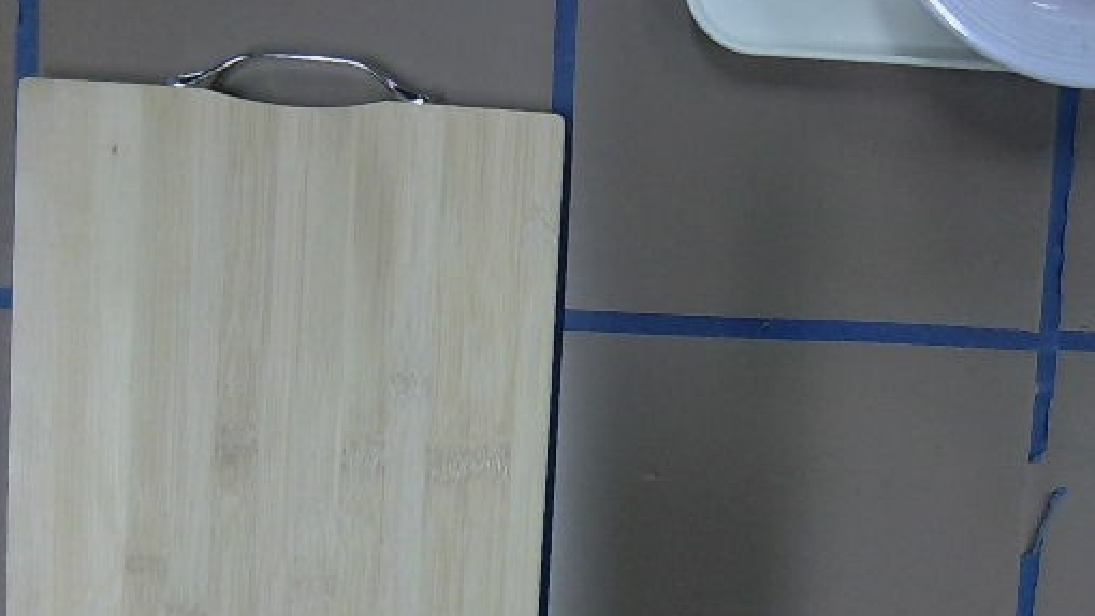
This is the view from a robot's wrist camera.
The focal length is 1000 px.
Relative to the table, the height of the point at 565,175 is 0 mm.
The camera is 474 mm above the table.
